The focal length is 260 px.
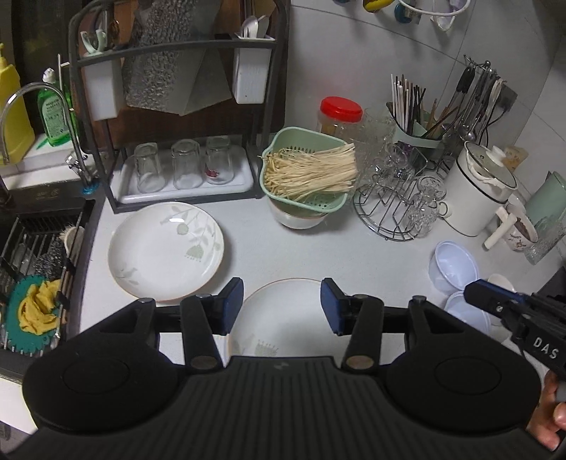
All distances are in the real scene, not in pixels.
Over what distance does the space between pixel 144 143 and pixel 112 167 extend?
0.079m

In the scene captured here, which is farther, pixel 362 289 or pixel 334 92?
pixel 334 92

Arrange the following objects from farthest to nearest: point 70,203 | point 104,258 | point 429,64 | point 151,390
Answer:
point 429,64
point 70,203
point 104,258
point 151,390

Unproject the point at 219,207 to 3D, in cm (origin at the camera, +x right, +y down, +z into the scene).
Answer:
(-11.9, -2.7, 48.2)

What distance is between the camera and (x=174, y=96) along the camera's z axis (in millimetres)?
326

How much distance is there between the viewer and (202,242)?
1.350ft

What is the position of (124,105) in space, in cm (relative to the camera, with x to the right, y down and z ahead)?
(-23.6, -17.4, 31.4)

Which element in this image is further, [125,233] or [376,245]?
[376,245]

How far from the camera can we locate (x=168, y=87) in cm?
31.2

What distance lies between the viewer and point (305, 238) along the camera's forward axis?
1.527 feet

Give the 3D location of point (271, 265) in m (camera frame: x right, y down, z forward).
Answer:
(-0.019, 0.068, 0.418)

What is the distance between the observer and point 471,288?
176 millimetres

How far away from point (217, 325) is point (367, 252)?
16.14 inches

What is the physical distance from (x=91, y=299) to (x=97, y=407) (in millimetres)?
383

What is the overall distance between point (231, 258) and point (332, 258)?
6.67 inches

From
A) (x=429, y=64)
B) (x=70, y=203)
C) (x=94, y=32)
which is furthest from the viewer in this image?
(x=429, y=64)

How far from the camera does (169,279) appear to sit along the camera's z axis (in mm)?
366

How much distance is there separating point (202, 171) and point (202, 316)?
0.453m

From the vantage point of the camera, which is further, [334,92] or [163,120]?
[334,92]

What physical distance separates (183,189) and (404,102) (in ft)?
1.606

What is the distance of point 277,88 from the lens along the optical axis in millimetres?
451

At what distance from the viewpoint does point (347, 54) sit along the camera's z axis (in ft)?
1.563

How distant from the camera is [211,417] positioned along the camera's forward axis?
0.134ft
